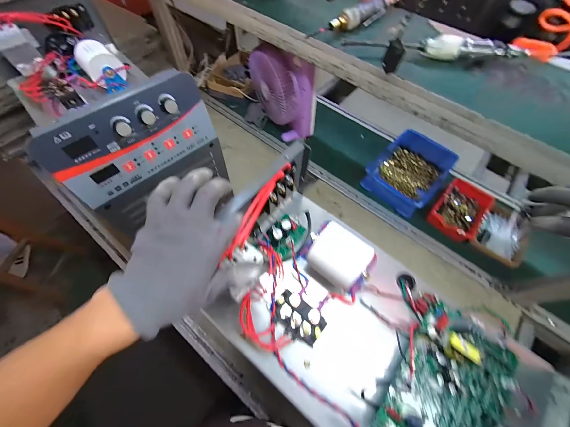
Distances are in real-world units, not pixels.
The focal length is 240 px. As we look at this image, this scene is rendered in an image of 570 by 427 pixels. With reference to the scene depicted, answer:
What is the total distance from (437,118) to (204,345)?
2.538 ft

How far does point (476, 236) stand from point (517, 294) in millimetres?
185

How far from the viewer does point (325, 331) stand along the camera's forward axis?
17.77 inches

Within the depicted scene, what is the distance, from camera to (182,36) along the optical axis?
97.5cm

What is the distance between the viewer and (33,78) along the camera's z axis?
0.536 m

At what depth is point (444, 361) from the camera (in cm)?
30.6

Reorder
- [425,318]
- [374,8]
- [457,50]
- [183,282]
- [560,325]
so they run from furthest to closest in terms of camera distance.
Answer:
[560,325] > [374,8] > [457,50] > [425,318] > [183,282]

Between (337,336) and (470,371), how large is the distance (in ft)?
0.636

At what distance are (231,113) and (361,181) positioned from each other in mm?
646

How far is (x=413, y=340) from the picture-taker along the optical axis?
1.075 ft

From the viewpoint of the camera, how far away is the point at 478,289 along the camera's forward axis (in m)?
0.698

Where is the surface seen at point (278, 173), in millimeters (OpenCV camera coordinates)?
(-8, -52, 314)

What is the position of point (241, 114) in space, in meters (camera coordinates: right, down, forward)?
(-0.191, -0.435, 1.058)

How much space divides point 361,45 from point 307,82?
9.17 inches

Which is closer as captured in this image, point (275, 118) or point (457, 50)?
point (457, 50)

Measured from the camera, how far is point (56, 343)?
197mm

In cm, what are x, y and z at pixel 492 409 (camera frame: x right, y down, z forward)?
(25.2, 23.8, 29.4)

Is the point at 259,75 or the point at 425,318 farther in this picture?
the point at 259,75

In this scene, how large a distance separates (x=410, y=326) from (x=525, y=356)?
0.207m

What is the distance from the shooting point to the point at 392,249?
77.7cm

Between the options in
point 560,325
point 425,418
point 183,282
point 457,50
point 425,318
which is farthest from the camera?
point 560,325

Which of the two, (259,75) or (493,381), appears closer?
(493,381)

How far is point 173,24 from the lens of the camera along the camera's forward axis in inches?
35.80
